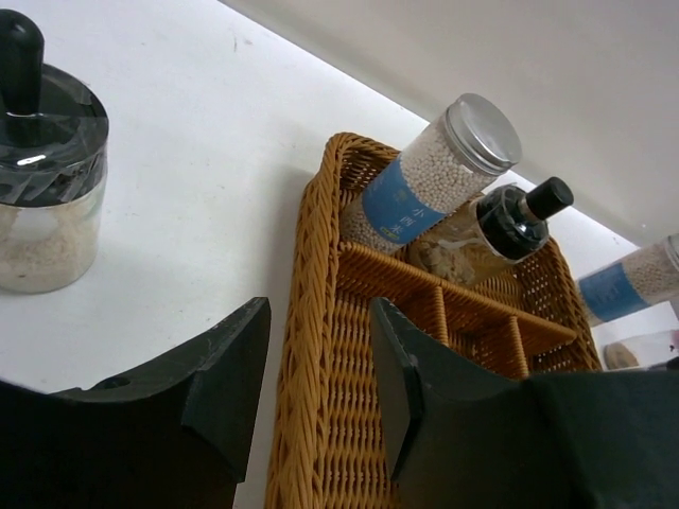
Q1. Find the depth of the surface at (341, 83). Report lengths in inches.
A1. about 19.8in

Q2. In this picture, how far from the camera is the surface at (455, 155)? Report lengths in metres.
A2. about 0.260m

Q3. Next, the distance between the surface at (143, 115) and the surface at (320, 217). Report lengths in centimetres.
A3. about 17.2cm

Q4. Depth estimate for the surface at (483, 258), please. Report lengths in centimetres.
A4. about 33.2cm

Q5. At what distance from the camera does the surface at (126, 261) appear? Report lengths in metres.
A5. about 0.267m

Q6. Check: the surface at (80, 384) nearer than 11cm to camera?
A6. no

